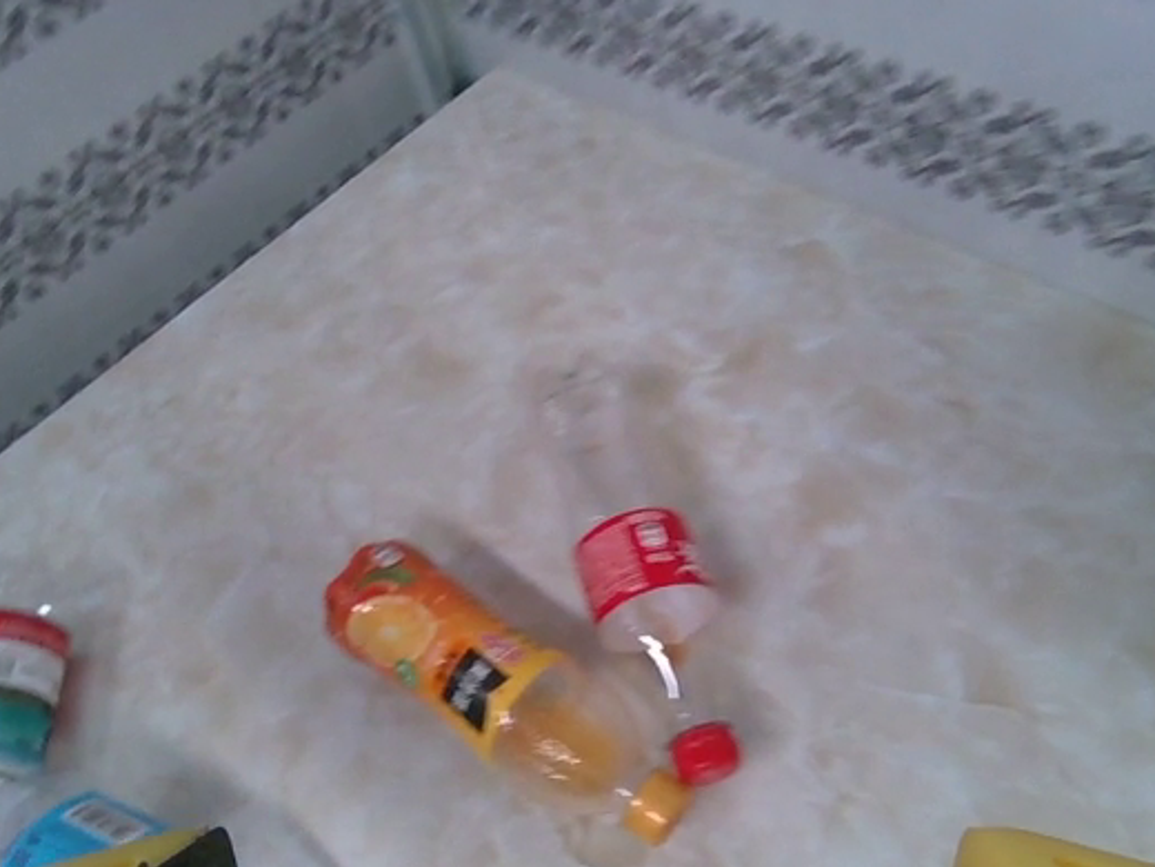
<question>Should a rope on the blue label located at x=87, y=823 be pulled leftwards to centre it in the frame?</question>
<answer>no</answer>
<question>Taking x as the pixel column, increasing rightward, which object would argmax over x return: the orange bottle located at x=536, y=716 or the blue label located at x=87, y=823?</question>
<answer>the orange bottle</answer>
